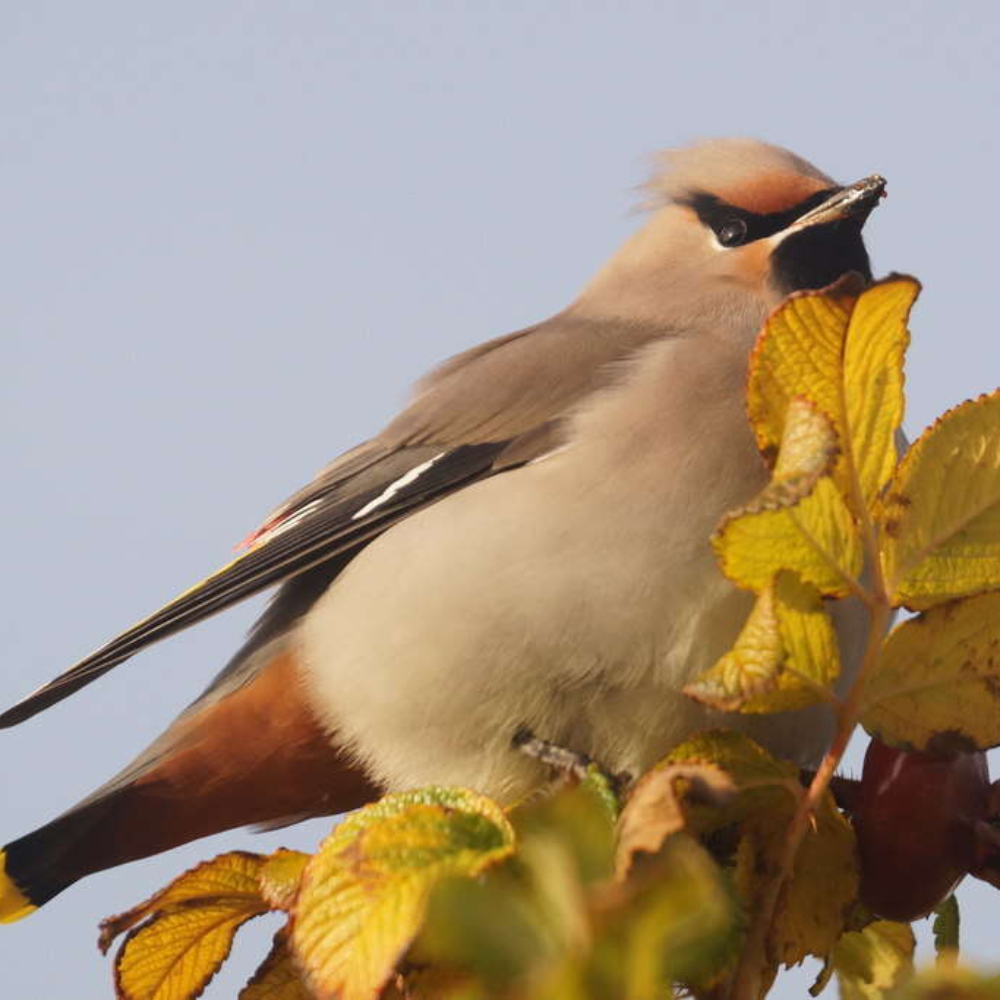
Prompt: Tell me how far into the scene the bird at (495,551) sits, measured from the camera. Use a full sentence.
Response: From where the picture was taken, the bird at (495,551) is about 41.4cm away.

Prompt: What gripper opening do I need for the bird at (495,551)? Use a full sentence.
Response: The span of the bird at (495,551) from edge to edge is 7.9cm.

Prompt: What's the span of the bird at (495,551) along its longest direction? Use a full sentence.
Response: The estimate for the length of the bird at (495,551) is 17.0cm.

